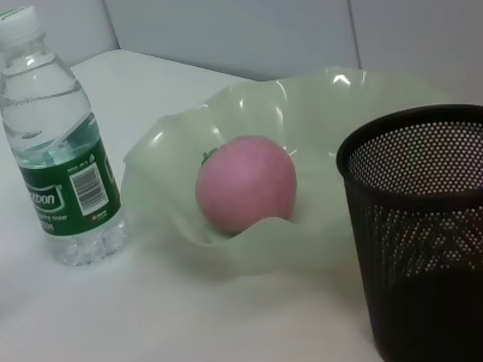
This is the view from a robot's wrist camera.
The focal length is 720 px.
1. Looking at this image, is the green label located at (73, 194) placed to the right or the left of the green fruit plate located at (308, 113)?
left
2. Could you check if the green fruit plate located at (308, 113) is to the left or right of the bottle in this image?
right
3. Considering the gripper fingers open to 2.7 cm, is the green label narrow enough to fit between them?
No
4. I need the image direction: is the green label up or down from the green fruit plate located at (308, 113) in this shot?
down
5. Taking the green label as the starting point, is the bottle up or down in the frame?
up
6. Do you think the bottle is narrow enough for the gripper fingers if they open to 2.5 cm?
No
